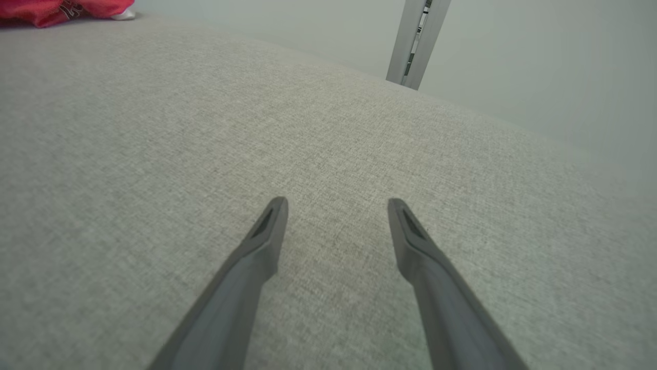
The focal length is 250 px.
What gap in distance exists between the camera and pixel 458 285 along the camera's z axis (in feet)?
0.214

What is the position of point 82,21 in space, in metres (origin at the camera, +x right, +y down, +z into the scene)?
(-0.313, -0.208, 0.302)

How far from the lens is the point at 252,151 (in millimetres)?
144

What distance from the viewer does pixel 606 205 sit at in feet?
0.505

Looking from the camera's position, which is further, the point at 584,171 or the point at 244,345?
the point at 584,171

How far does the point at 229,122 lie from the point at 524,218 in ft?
0.591

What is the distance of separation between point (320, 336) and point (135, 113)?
0.172 m

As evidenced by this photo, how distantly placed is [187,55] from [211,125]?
0.136m

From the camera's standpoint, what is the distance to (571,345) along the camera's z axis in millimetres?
89

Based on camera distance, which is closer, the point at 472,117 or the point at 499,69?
the point at 472,117

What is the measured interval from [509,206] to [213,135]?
0.570ft

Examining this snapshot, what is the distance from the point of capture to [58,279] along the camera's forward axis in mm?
86

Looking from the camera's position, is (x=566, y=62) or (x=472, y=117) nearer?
(x=472, y=117)

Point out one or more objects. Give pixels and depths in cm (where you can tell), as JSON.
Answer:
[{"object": "grey post", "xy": [416, 41], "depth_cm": 51.1}, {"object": "garment", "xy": [52, 11]}]

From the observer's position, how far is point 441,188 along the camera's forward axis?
14.1 cm

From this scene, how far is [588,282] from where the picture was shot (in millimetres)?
109

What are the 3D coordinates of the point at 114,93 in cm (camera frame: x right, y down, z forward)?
(-15.2, -6.5, 17.4)

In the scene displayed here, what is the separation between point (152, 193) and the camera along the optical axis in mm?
115
